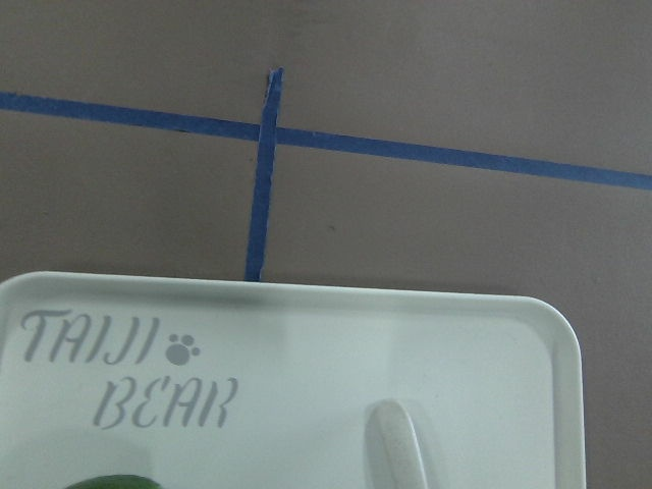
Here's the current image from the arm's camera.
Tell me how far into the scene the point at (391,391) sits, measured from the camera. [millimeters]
Approximately 252 millimeters
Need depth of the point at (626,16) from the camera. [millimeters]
Approximately 323 millimeters
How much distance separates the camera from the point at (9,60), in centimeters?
Approximately 25.1 centimeters
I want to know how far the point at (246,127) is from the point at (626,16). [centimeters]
Approximately 27.3 centimeters
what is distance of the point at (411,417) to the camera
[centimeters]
Approximately 25.2 centimeters
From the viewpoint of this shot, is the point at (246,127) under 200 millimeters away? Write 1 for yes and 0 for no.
0
